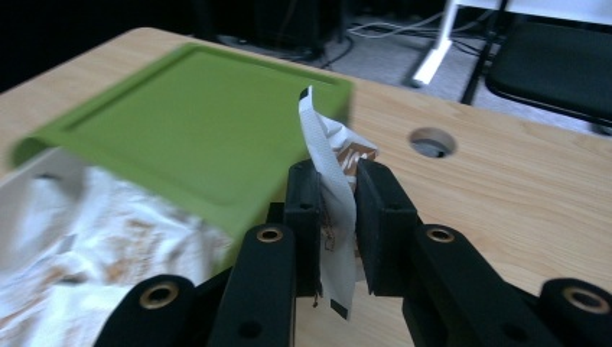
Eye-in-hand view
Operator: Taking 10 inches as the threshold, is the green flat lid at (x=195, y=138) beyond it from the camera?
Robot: no
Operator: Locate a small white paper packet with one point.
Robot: (x=331, y=210)
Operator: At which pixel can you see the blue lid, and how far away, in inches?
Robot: not found
